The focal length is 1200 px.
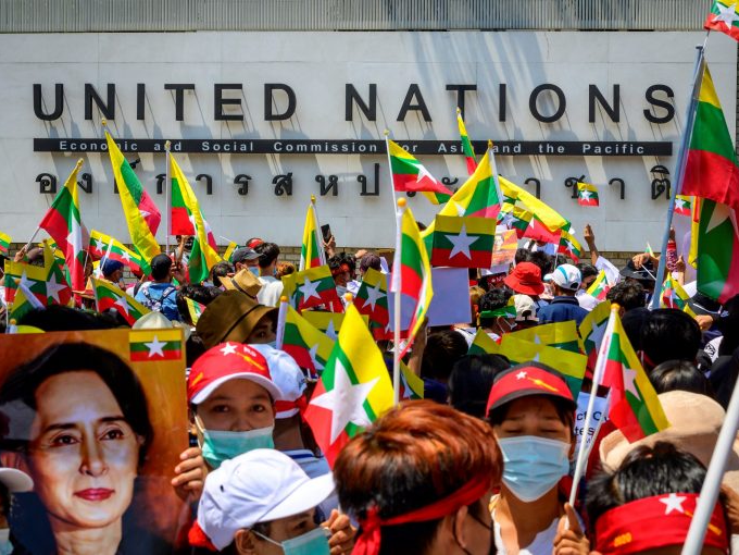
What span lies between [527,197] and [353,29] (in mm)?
6210

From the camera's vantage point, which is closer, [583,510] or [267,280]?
[583,510]

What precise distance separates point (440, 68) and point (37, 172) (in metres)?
6.74

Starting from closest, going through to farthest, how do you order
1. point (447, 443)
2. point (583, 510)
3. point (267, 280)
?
point (447, 443)
point (583, 510)
point (267, 280)

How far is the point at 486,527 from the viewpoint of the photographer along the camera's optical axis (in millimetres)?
2765

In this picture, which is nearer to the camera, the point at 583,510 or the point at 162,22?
the point at 583,510

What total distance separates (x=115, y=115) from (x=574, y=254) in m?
9.06

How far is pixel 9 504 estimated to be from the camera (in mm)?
3447

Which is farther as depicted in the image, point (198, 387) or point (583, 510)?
point (198, 387)

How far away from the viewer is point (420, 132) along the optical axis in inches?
745

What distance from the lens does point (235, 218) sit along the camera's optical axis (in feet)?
62.8

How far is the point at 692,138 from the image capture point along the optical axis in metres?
7.25

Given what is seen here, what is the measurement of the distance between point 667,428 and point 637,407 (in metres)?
0.12

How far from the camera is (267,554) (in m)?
3.45

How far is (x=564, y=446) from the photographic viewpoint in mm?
3799

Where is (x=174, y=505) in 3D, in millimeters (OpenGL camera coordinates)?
(-622, -726, -3836)

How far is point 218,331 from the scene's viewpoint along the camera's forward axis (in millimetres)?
5729

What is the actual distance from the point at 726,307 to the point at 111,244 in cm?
797

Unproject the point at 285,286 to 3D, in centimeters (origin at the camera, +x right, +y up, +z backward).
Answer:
(-53, -6, -752)

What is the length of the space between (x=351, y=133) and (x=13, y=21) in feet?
19.3

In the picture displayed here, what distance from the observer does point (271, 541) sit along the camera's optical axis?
3444 mm

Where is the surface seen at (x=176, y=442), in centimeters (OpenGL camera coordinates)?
(-61, -52, -383)

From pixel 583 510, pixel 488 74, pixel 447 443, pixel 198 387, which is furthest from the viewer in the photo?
pixel 488 74
